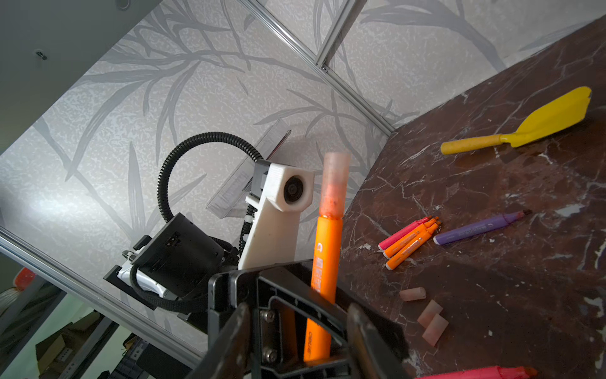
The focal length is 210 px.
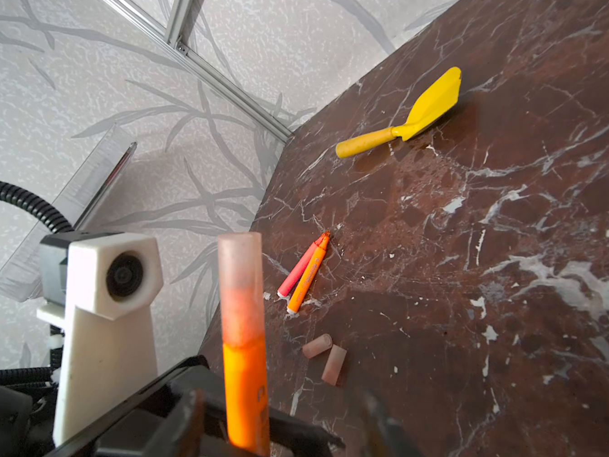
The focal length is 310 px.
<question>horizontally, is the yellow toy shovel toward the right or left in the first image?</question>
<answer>right</answer>
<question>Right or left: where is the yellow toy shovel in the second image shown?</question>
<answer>right</answer>
